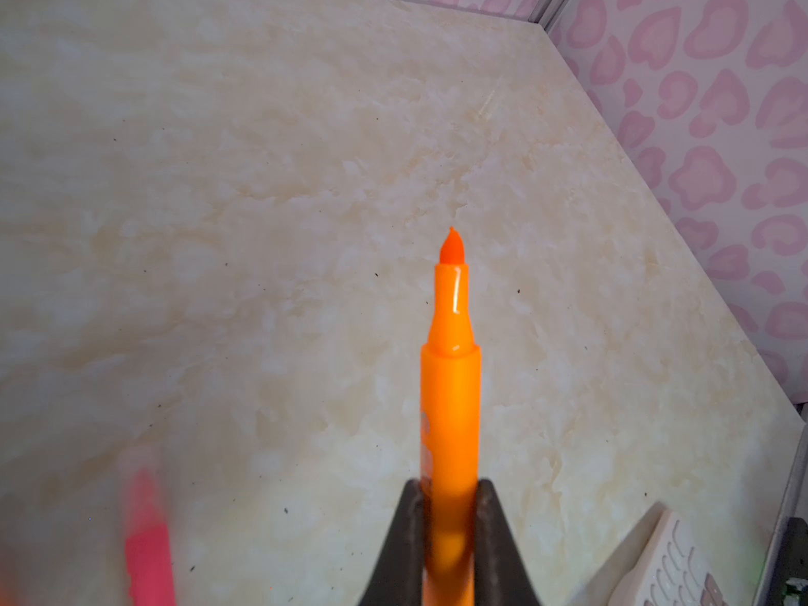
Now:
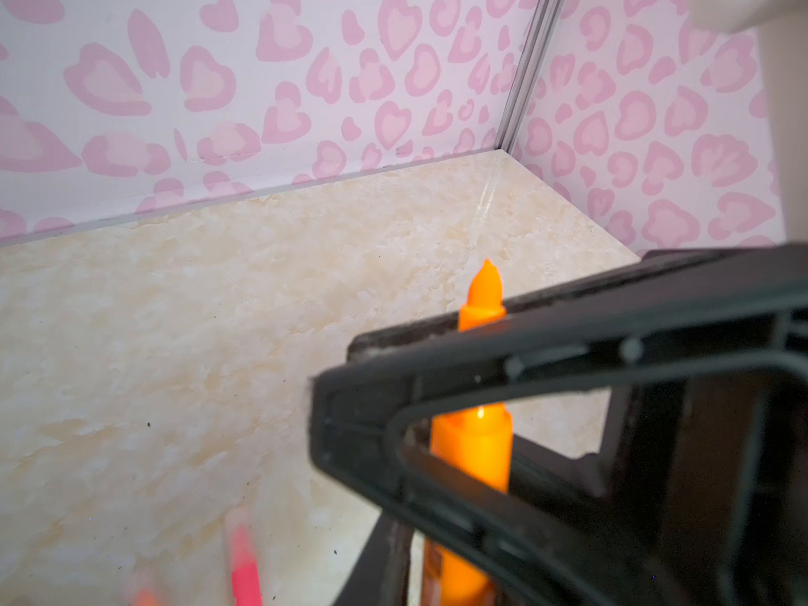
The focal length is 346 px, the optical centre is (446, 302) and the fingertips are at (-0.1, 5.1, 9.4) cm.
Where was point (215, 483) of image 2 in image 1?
[106, 399]
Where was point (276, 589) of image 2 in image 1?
[197, 558]
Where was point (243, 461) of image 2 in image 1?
[153, 373]
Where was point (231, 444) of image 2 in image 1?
[134, 344]
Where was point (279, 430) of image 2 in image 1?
[214, 334]
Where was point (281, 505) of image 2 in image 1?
[211, 443]
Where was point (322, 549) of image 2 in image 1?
[267, 506]
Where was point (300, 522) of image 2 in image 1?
[238, 469]
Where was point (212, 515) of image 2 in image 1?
[97, 447]
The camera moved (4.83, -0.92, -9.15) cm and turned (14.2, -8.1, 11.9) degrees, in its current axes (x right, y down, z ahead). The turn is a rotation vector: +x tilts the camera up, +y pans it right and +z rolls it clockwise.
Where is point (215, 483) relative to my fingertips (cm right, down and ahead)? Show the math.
Match in image 1: (106, 399)
Lens distortion: small, but non-square pixels can throw off triangulation
Depth ≈ 26.6 cm
Right of the camera ≈ -17.7 cm
Down from the camera ≈ 13.0 cm
Offset = (right, down, depth) − fingertips = (-17.7, 13.0, 26.6) − (-0.1, 5.1, 9.4) = (-17.6, 7.9, 17.2) cm
Between the fingers? no
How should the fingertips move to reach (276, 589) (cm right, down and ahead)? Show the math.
Match in image 1: (197, 558)
Lens distortion: small
With the camera's turn undone = (197, 558) rotated by (-14.2, 8.1, -11.9) degrees = (285, 745)
Disparity in y = 745 − 589 = 156 px
Pixels from centre = 745 − 302 = 443 px
Depth = (focal length × move down − pixels from centre × move ahead) ÷ disparity = (346 × (-0.92) − 443 × (-9.15)) ÷ 156 = (-318.32 − (-4053.45)) ÷ 156 = 3735.13 ÷ 156 = 23.9 cm
Right of the camera ≈ -11.7 cm
Down from the camera ≈ 18.6 cm
Offset = (right, down, depth) − fingertips = (-11.7, 18.6, 23.9) − (-0.1, 5.1, 9.4) = (-11.6, 13.5, 14.5) cm
Between the fingers? no
